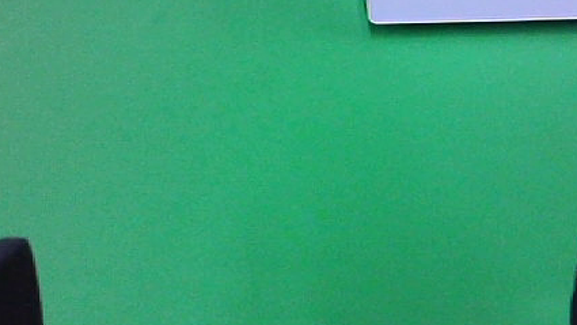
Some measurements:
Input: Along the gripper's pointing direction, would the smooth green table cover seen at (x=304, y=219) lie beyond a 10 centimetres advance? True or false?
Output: true
